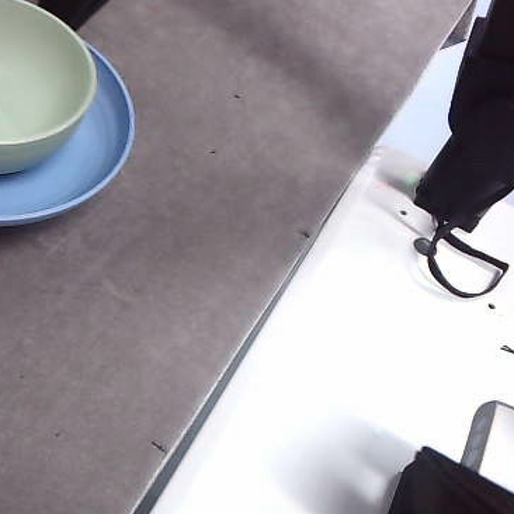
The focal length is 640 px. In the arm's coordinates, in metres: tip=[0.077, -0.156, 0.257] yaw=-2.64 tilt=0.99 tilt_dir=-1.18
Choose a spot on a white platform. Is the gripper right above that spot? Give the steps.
White platform: at (371, 367)
Going straight down, the gripper lands: below the image
Offset right in the image ≈ 0.175 m
Offset up in the image ≈ 0.186 m
Image right, in the arm's axes = (cos(yaw), sin(yaw)) = (cos(-2.64), sin(-2.64)) = (-0.877, -0.481)
Image up, in the arm's axes = (-sin(yaw), cos(yaw)) = (0.481, -0.877)
Move = offset right × image right + offset up × image up = 0.175 × (-0.877, -0.481) + 0.186 × (0.481, -0.877) = (-0.064, -0.247) m
Target = tip + move = (0.077, -0.156) + (-0.064, -0.247) = (0.013, -0.403) m
Length of the move = √((-0.064)² + (-0.247)²) = 0.255 m
Lined up (within 0.02 m)? 0.255 ≥ 0.02, so no
